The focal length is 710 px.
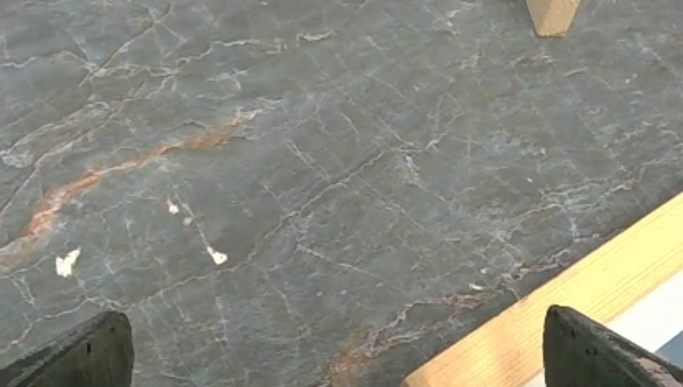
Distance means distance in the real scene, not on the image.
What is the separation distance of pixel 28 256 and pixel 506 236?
0.158 m

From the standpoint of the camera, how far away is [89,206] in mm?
240

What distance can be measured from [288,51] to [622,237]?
0.146 metres

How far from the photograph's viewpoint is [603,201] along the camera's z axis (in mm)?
258

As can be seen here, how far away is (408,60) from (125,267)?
0.456 ft

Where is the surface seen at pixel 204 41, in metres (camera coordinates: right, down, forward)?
(-0.054, -0.060, 0.288)

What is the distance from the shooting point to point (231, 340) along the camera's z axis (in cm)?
21.6

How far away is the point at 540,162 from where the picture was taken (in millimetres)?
266

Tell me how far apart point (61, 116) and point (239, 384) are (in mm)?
123

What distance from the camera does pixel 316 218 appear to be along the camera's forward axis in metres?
0.244

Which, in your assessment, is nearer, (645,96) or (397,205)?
(397,205)

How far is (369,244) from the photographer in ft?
0.786

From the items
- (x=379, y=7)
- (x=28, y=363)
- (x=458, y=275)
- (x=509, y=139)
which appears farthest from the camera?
(x=379, y=7)

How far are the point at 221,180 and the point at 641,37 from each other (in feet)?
0.631

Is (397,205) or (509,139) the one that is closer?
(397,205)

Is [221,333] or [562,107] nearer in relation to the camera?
[221,333]

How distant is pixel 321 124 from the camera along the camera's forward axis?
26.8 centimetres

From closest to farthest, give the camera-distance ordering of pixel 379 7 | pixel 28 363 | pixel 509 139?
pixel 28 363 → pixel 509 139 → pixel 379 7

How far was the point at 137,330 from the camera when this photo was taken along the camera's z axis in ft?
0.706

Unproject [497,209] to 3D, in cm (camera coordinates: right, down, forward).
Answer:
(5.5, 0.6, 25.2)

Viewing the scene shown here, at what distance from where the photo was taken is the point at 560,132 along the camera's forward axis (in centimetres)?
27.6

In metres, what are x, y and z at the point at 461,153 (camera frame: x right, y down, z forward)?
(0.044, -0.014, 0.265)

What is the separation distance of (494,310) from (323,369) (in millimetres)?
59
